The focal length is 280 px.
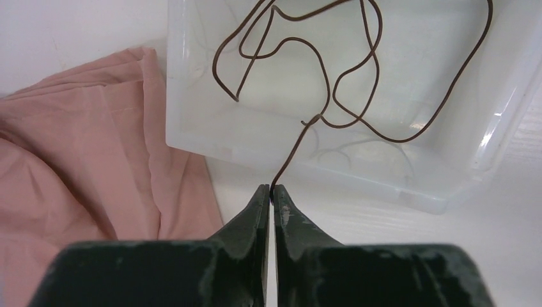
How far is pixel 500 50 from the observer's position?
0.138 meters

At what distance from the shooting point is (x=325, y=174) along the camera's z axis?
0.429 feet

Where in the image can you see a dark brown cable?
(291, 155)

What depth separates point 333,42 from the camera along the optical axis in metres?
0.178

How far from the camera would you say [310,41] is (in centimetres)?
18.1

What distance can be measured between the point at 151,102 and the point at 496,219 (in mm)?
251

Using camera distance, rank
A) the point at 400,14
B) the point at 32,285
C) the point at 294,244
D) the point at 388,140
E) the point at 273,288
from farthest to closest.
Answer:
the point at 32,285, the point at 388,140, the point at 400,14, the point at 273,288, the point at 294,244

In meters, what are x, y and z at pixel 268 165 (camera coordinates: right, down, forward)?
(-0.003, 0.006, 0.134)

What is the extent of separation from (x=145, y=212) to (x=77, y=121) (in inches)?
4.09

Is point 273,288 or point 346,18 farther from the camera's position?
point 346,18

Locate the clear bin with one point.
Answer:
(192,121)

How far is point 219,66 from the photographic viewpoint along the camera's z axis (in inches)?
6.67

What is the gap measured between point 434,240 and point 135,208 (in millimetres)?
244

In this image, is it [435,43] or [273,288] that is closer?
[273,288]

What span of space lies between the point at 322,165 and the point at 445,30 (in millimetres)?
115

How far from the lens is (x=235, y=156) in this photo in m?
0.138

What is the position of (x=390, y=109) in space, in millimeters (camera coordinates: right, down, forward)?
(77, -30, 184)

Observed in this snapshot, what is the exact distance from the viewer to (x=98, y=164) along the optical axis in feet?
0.820

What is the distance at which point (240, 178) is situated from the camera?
0.234m
